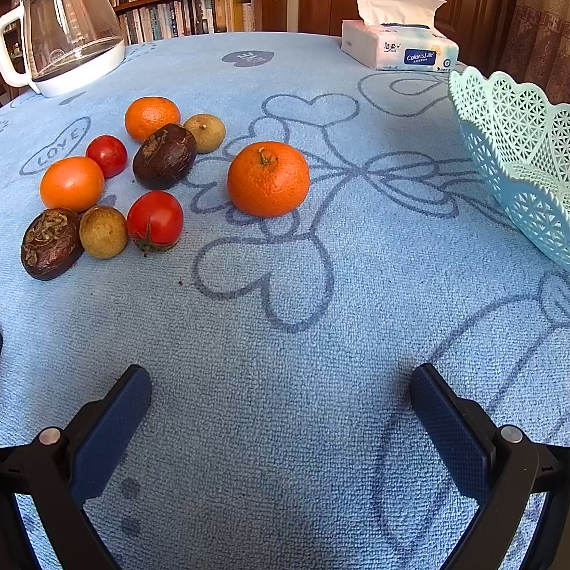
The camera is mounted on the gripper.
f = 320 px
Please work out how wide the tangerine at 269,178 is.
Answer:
3.7 cm.
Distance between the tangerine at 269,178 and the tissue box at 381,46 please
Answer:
27.4 cm.
